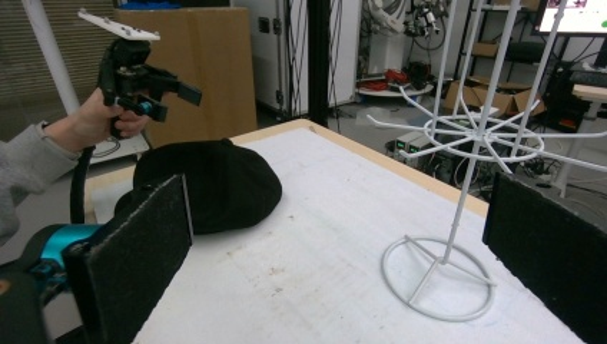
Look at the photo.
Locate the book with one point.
This photo doesn't show any book.
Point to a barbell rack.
I don't see the barbell rack anywhere in the frame.
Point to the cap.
column 215, row 184
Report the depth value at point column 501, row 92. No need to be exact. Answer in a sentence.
The estimated depth of point column 501, row 92 from the camera is 8 feet.
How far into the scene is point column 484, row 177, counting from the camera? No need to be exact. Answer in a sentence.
Point column 484, row 177 sits 6 feet from the camera.
